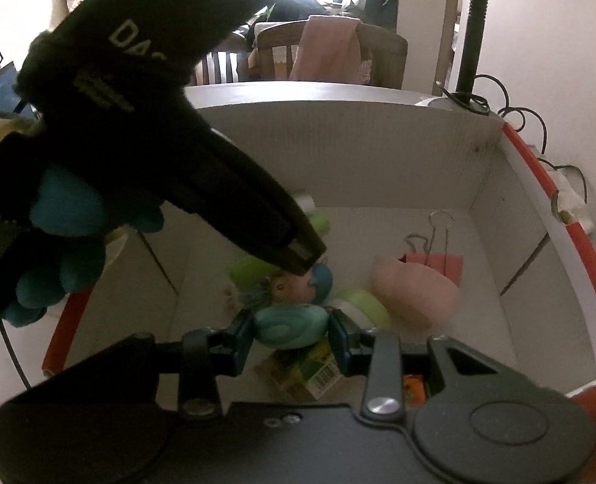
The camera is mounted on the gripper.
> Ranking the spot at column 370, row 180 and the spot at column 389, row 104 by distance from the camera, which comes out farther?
The spot at column 370, row 180
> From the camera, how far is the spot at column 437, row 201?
27.1 cm
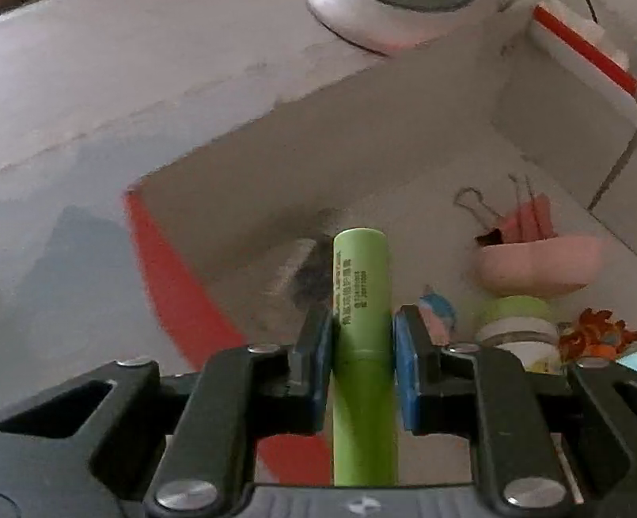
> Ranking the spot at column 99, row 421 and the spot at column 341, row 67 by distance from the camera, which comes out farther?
The spot at column 341, row 67
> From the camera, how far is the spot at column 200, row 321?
22.0 cm
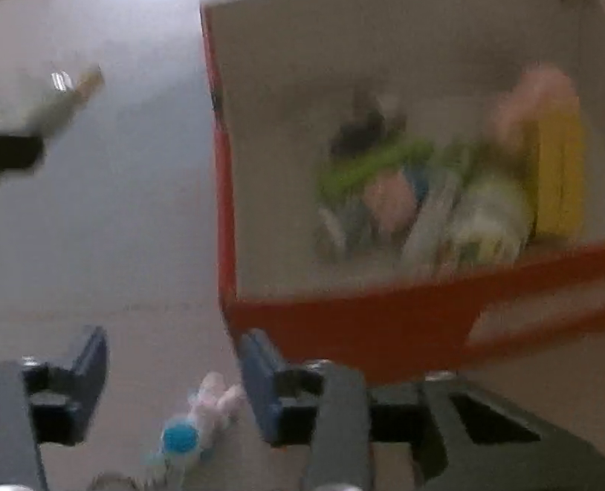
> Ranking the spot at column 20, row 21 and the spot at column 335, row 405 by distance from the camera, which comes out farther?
The spot at column 20, row 21
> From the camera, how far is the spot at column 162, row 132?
38.9 cm
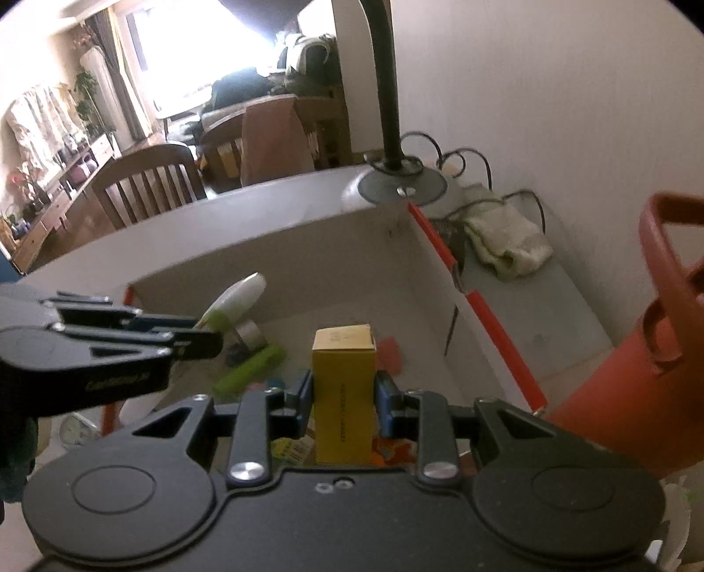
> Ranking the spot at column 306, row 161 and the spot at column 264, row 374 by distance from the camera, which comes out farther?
The spot at column 306, row 161
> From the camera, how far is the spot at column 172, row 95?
336.0 cm
